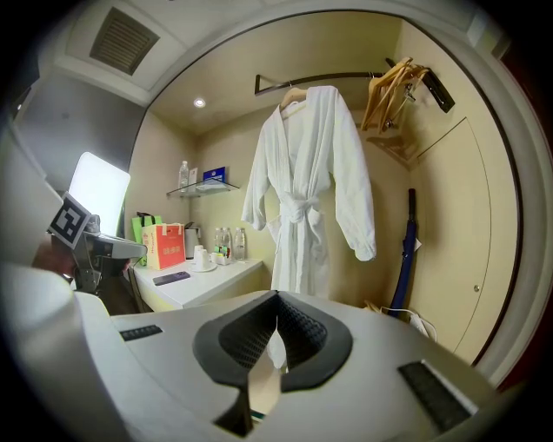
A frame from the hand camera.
- viewer distance to the bathrobe at pixel [308, 181] (m): 0.425
- the spot at pixel [302, 115]-to-spot at pixel [199, 222] depth gap (m): 0.557
- the spot at pixel [173, 281] distance to camera (m): 0.448
- d(the spot at pixel [229, 207], the bathrobe at pixel [308, 181]) (m): 0.664
- the spot at pixel [229, 207] or the spot at pixel [338, 276] nearer camera: spot at pixel [338, 276]
